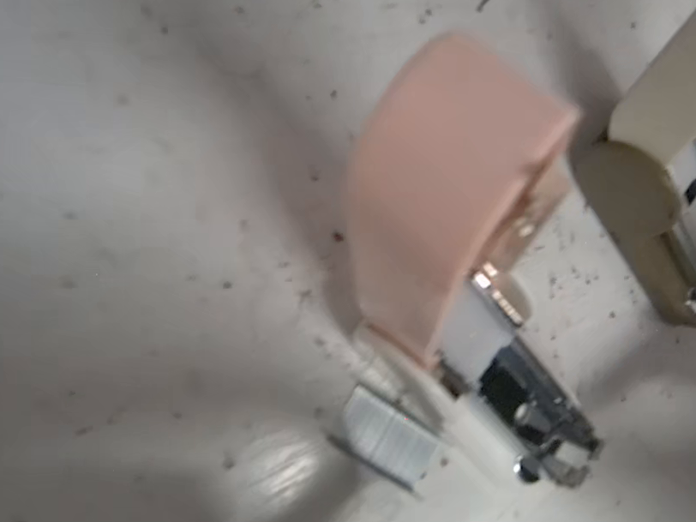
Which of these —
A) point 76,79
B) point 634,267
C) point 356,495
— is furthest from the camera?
point 634,267

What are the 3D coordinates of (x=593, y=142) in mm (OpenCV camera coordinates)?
(62, -28, 141)

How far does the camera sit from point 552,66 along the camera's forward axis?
5.32 inches

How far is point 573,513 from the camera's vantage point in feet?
0.47

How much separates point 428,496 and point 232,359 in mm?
54

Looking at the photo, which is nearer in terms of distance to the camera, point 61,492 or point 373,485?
point 61,492

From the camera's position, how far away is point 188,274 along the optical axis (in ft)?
0.35

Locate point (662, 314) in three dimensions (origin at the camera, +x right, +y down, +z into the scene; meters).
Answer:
(0.088, 0.014, 0.152)

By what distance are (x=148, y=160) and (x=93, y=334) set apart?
0.03m

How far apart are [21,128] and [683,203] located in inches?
5.16

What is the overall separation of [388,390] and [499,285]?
0.03 meters

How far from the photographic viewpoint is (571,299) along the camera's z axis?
0.14 m

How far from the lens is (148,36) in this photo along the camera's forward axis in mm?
103

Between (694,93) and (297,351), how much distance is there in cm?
8.7

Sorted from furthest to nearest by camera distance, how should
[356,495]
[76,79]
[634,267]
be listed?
[634,267], [356,495], [76,79]

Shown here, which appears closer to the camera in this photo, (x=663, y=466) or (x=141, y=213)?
(x=141, y=213)

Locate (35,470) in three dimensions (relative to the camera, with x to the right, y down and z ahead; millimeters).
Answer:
(-51, 32, 101)

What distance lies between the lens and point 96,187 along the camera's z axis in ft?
0.33

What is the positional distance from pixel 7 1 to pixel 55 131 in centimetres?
1.9

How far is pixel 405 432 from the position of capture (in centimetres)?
12.7

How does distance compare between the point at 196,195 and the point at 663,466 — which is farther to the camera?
the point at 663,466

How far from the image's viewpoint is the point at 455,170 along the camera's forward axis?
5.2 cm

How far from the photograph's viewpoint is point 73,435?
0.337 ft
